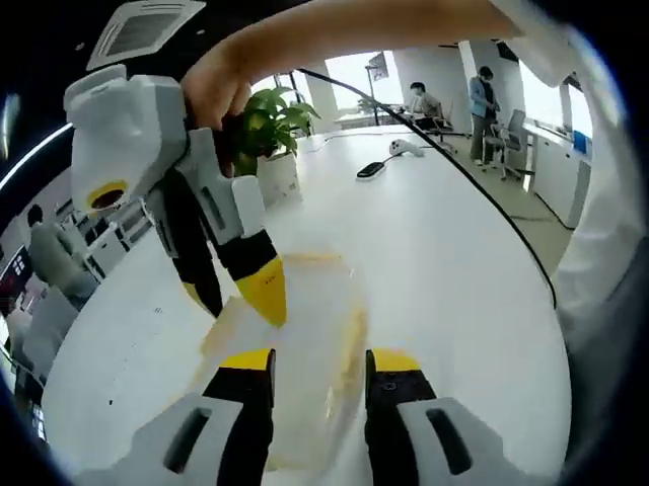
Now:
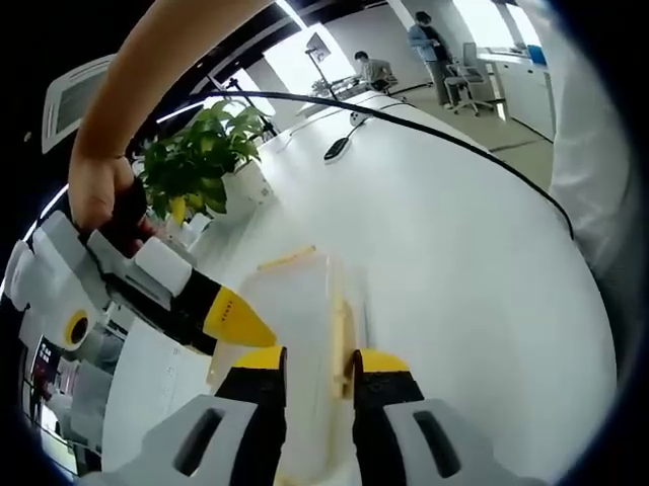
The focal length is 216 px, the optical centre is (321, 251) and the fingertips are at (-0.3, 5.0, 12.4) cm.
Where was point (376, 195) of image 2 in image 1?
[399, 226]
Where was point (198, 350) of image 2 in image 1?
[205, 307]
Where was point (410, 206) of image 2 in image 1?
[427, 245]
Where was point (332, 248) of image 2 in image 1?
[348, 259]
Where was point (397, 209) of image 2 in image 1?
[415, 244]
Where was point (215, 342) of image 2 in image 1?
[222, 307]
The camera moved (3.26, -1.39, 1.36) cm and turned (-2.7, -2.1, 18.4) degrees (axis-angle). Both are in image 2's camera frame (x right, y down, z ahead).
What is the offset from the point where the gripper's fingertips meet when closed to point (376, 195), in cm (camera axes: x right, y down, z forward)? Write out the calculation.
Match in image 1: (399, 226)
Lens distortion: small
Corrected for the turn = (399, 226) rotated by (2.7, 2.1, -18.4) degrees = (395, 190)
Disparity in x = 395 - 376 = 19 px
Pixels from centre = 395 - 321 = 74 px
Depth = (focal length × move right - pixels from centre × move ahead) / disparity = (216 × 3.26 - 74 × 1.36) / 19 = (704.16 - 100.64) / 19 = 603.52 / 19 = 31.8 cm
Right of the camera ≈ 8.5 cm
Down from the camera ≈ -8.5 cm
Offset = (right, down, depth) - fingertips = (8.5, -8.5, 31.8) - (-0.3, 5.0, 12.4) = (8.8, -13.5, 19.4) cm
Between the fingers? no
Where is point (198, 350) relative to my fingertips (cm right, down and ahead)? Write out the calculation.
Match in image 1: (205, 307)
Lens distortion: too large to triangulate
Depth ≈ 15.0 cm
Right of the camera ≈ -10.7 cm
Down from the camera ≈ 8.7 cm
Offset = (right, down, depth) - fingertips = (-10.7, 8.7, 15.0) - (-0.3, 5.0, 12.4) = (-10.4, 3.7, 2.6) cm
Between the fingers? no
